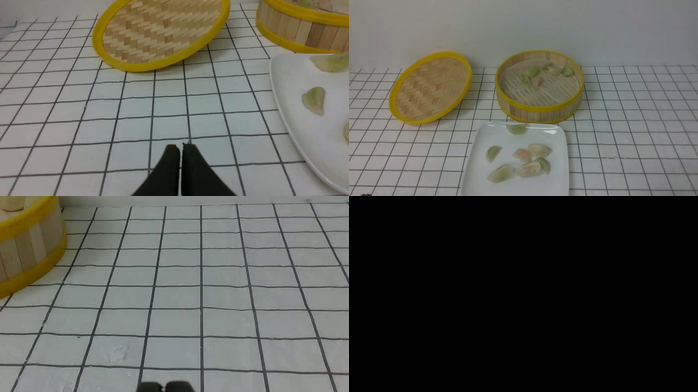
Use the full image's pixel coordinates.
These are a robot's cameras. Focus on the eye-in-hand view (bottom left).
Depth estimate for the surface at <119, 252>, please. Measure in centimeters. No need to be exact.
51 cm
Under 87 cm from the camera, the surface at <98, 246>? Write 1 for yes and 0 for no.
1
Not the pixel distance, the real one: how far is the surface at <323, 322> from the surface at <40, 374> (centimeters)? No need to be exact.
24 cm
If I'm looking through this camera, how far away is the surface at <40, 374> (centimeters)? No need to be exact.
34 cm
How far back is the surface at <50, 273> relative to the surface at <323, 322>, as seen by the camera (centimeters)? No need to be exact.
8 cm
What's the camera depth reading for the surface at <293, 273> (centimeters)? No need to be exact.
46 cm
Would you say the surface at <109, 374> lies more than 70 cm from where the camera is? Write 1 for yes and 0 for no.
0
